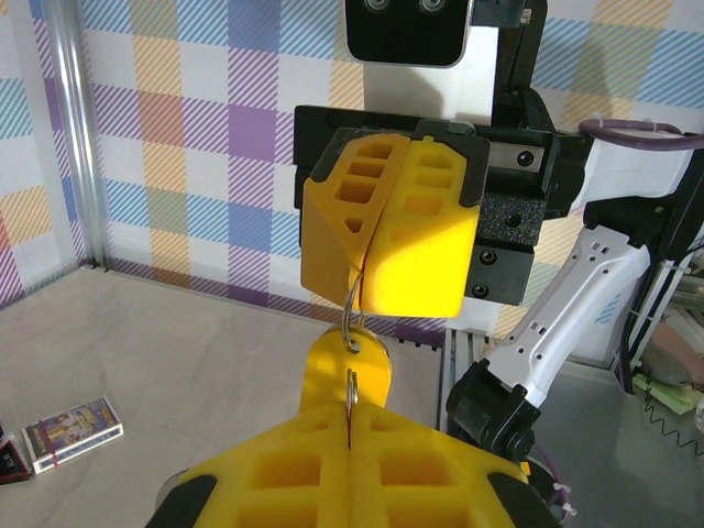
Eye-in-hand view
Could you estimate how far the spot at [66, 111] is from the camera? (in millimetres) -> approximately 769 mm
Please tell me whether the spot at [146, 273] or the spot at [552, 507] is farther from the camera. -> the spot at [146, 273]
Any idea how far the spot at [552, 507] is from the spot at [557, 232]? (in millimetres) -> approximately 405 mm
